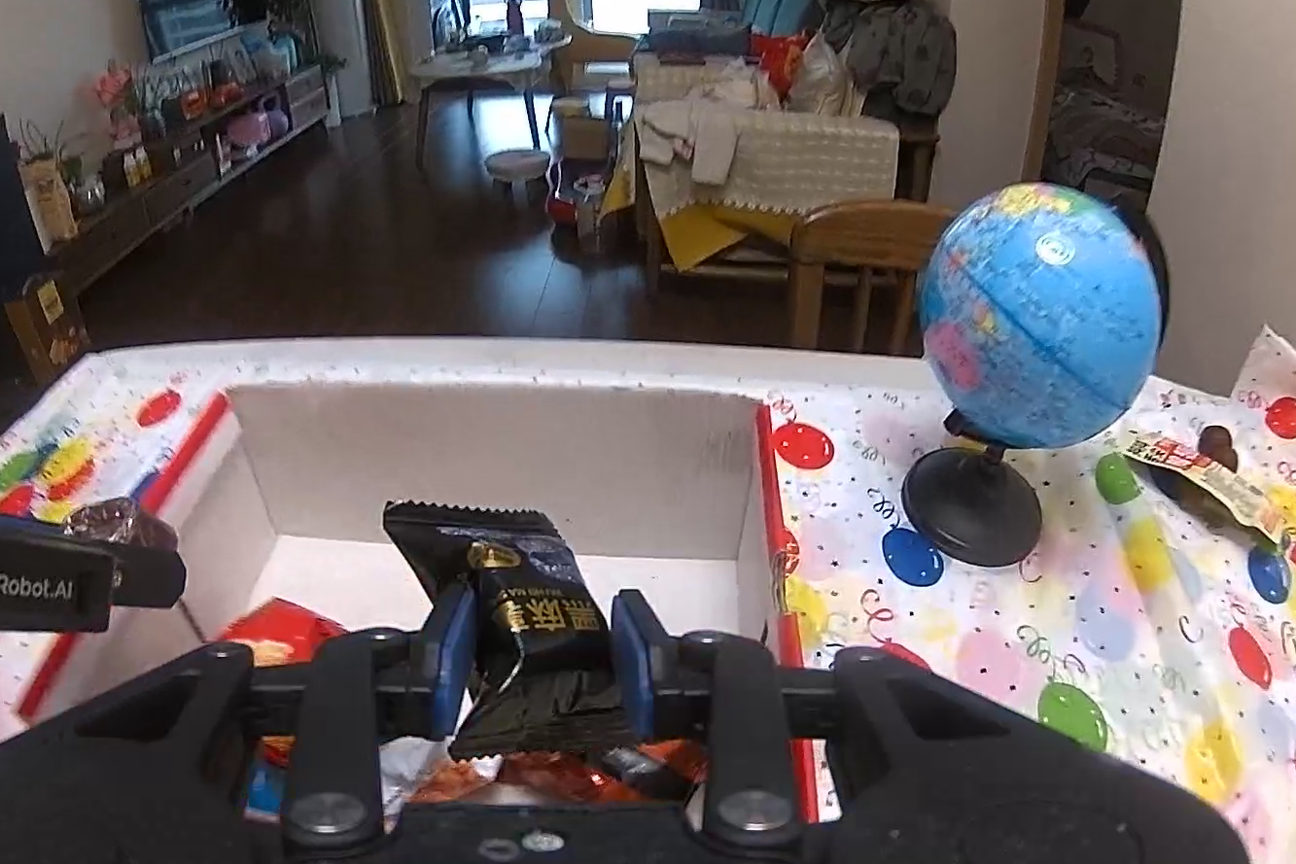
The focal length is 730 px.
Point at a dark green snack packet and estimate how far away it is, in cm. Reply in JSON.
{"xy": [546, 691], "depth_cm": 13.0}
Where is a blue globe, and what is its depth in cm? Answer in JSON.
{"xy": [1037, 305], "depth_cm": 26.1}
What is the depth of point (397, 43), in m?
4.14
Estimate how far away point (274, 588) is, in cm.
37.9
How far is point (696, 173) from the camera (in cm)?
171.9
